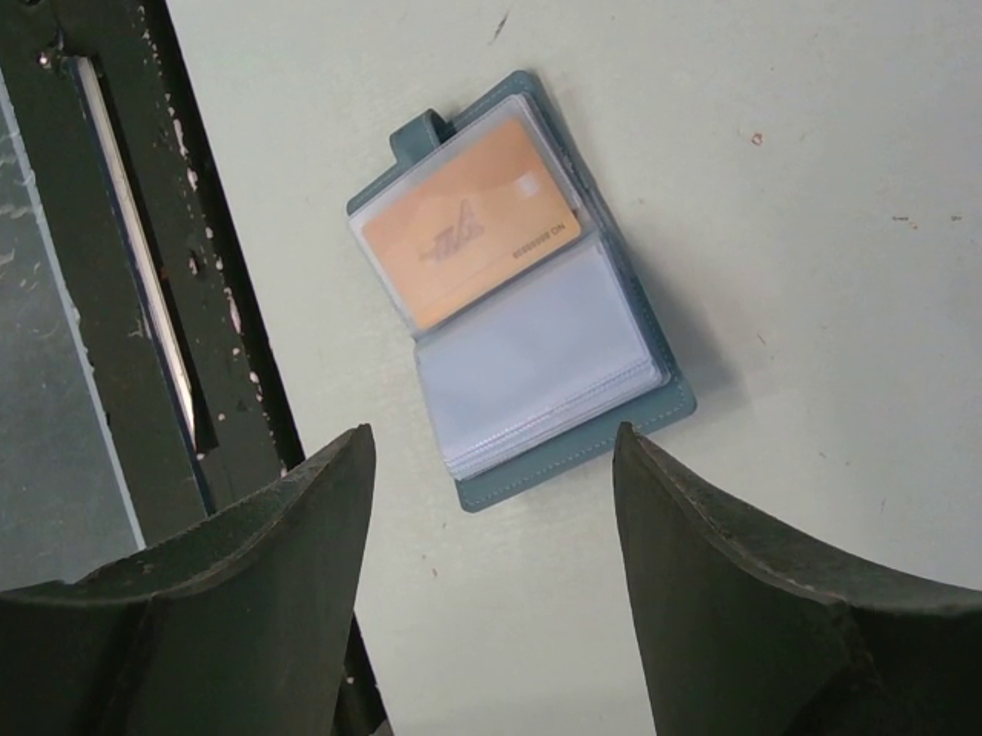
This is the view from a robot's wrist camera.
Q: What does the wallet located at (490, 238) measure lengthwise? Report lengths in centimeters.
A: 15.9 cm
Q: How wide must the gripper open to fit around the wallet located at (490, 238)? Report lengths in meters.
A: 0.101 m
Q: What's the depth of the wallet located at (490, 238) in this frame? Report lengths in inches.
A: 10.9 in
